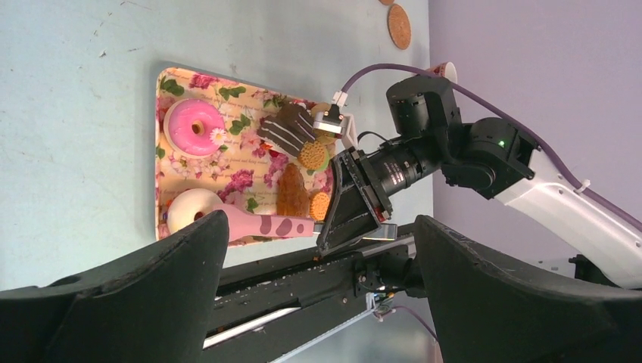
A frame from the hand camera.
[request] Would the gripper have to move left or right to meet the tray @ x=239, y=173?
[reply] left
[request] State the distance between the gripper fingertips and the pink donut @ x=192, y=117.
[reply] 27.1 cm
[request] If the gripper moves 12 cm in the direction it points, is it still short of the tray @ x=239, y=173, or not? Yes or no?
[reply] yes
